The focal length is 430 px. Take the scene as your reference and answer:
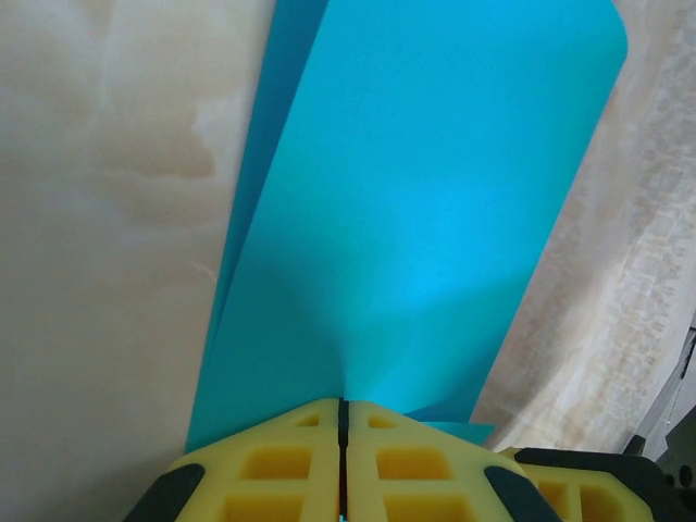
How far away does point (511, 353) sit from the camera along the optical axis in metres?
0.154

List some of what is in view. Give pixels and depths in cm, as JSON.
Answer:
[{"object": "paper", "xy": [413, 196], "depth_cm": 8.9}]

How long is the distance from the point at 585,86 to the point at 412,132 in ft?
0.251

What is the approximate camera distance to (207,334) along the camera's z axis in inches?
2.67

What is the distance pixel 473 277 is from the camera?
0.116 meters

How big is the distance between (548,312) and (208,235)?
147 millimetres

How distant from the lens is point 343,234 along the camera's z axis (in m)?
0.079

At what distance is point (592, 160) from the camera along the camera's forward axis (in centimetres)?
15.3

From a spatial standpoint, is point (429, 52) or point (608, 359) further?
point (608, 359)

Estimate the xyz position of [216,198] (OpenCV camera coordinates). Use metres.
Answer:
(-0.018, -0.010, 0.062)

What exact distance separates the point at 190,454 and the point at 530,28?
11.1cm

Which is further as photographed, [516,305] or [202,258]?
[516,305]

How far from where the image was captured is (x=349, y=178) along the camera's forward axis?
0.250 ft

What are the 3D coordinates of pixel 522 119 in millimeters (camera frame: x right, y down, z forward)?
(46, -37, 107)

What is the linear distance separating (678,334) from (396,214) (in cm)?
50.7

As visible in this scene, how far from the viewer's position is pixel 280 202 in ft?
0.225

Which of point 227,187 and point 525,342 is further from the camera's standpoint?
point 525,342

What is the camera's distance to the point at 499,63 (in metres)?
0.094
